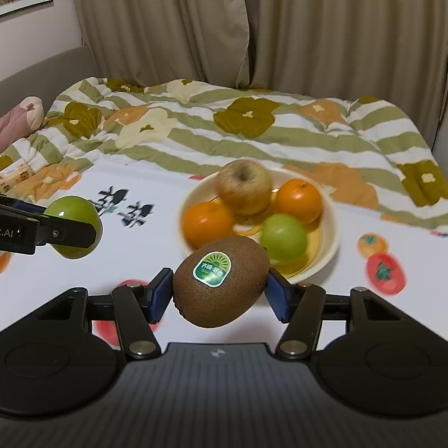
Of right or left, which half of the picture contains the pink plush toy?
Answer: left
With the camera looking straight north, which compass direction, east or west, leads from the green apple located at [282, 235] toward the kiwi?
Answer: west
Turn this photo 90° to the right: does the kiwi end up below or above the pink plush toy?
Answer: below
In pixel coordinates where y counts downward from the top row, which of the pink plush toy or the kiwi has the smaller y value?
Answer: the pink plush toy
